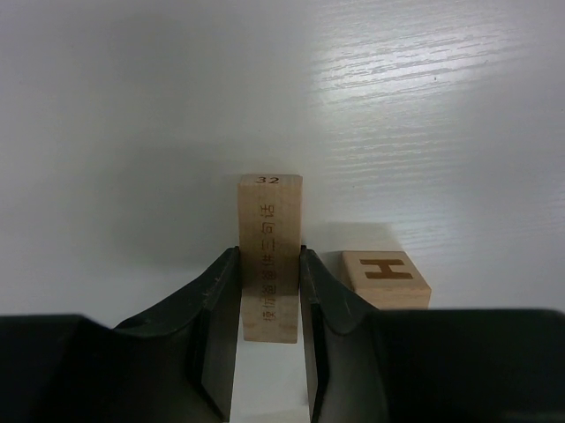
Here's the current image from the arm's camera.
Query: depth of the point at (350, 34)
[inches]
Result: Estimated at 4.8in.
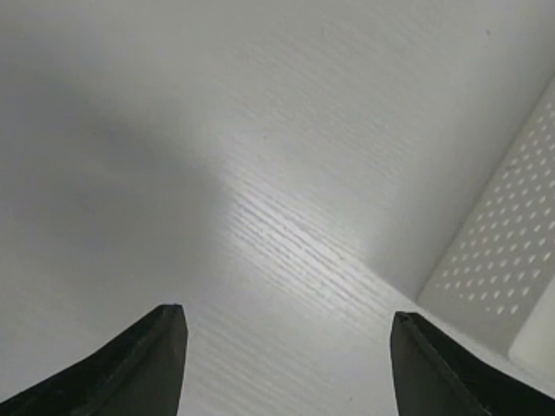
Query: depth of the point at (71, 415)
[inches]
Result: Estimated at 3.3in.
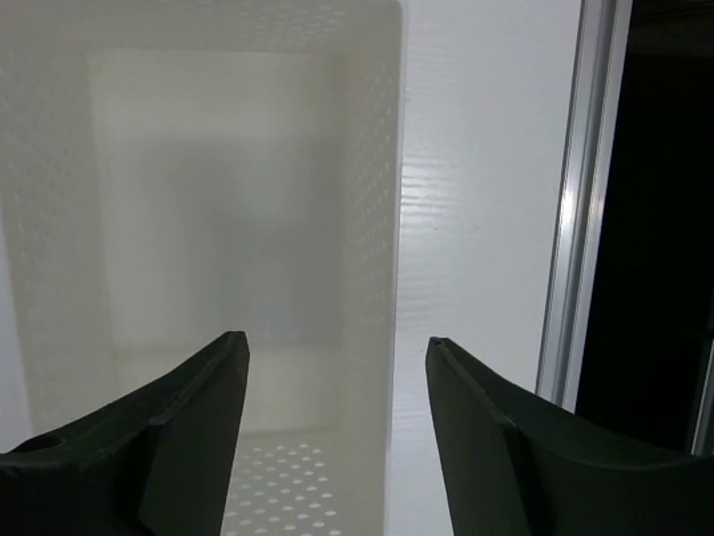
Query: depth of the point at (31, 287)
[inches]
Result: Estimated at 6.5in.
